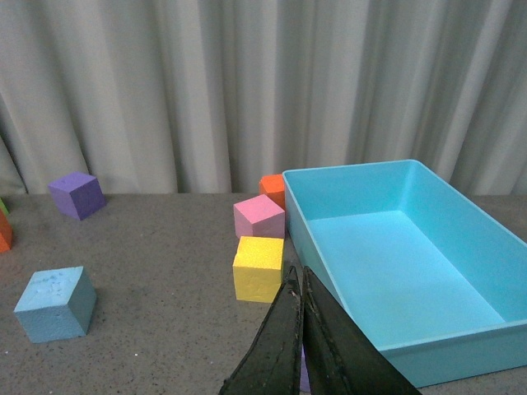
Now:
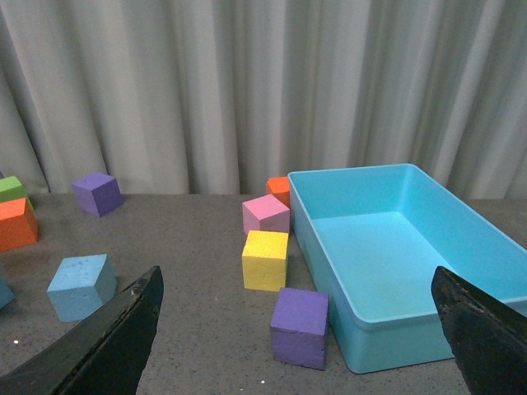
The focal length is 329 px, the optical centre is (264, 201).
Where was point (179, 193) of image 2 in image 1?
[166, 193]
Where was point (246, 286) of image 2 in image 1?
[238, 298]
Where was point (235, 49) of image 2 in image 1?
[224, 36]
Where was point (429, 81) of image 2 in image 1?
[433, 70]
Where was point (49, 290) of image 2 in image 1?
[17, 310]
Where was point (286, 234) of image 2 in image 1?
[281, 240]
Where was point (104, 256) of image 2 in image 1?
[80, 268]
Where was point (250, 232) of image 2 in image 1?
[242, 238]
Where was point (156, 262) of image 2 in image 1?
[140, 270]
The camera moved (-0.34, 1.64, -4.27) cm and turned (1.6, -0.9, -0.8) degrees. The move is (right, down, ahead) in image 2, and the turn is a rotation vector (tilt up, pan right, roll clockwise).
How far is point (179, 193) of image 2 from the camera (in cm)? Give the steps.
Match in image 1: (166, 193)
Lens distortion: small
Corrected for the turn = (166, 193) rotated by (-1.6, 0.9, 0.8) degrees = (172, 201)
Shift in y = 201 - 193 = 8 px, too small to triangulate
Estimated depth ≈ 72.0 cm
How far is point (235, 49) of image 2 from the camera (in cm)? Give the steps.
Match in image 1: (224, 36)
Lens distortion: small
Corrected for the turn = (224, 36) rotated by (-1.6, 0.9, 0.8) degrees = (232, 47)
Shift in x = 232 - 235 = -3 px, too small to triangulate
Estimated depth ≈ 60.1 cm
